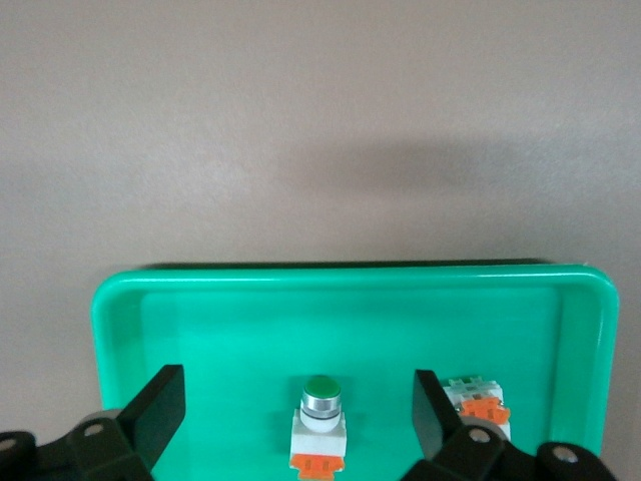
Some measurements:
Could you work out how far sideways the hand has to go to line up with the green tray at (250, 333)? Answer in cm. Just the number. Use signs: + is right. -4.1
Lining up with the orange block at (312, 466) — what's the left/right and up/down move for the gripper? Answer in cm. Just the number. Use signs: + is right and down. (0.3, 9.4)
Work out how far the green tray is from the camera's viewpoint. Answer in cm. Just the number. 27.1
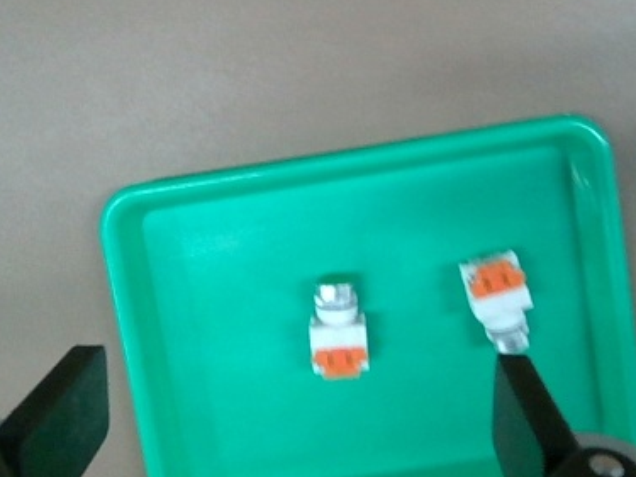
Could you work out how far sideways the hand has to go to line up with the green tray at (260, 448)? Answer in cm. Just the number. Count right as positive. -4.8
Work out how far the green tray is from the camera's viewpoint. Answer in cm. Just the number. 46.2
